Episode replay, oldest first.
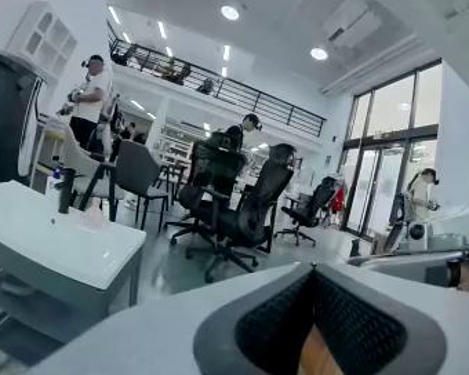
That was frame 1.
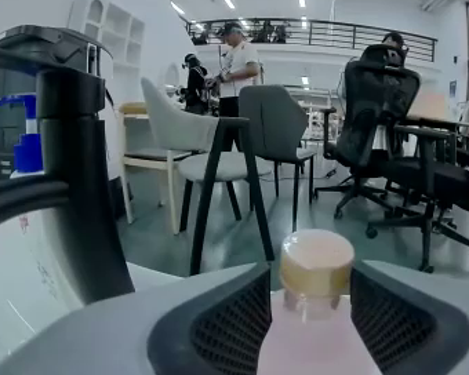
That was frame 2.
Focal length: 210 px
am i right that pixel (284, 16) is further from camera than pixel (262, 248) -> Yes.
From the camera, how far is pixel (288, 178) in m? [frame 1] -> 1.82
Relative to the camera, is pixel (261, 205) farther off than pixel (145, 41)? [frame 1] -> No.
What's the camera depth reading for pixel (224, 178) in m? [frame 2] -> 0.81
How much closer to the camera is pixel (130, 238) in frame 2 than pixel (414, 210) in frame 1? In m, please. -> 0.71
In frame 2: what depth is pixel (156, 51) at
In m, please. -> 2.87
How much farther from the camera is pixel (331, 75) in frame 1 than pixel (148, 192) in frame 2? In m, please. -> 4.18
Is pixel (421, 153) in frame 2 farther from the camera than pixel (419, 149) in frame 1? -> No.
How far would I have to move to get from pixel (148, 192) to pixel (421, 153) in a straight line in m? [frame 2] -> 1.98
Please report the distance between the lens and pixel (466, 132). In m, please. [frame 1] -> 1.84
